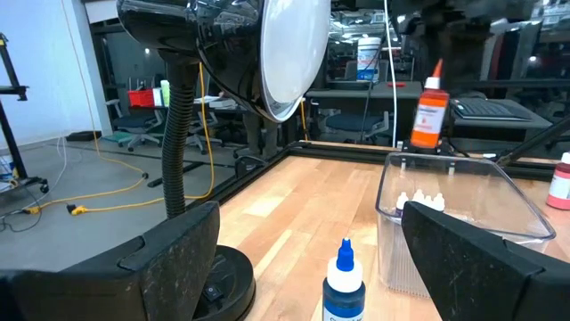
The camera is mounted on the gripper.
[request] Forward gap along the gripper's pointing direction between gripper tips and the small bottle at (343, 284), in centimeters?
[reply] Looks like 7.5 centimeters.
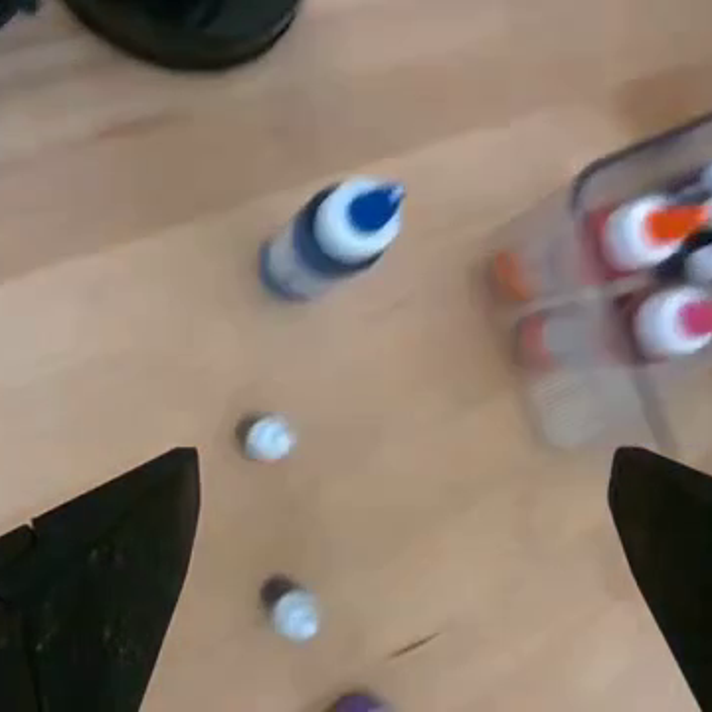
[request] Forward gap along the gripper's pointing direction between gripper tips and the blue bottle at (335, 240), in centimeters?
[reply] Looks like 13.3 centimeters.
